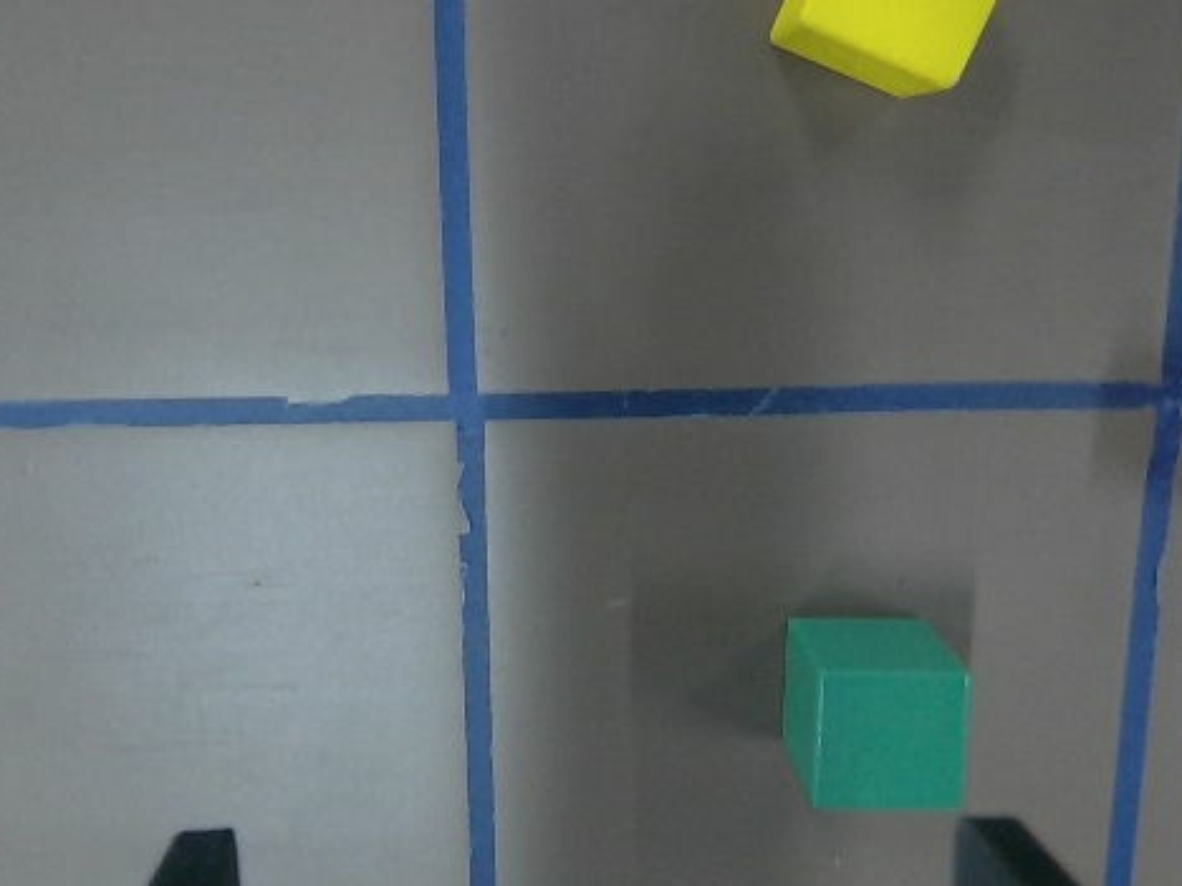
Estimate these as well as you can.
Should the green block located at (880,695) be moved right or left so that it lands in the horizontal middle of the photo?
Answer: left
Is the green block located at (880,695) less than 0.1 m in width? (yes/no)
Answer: yes
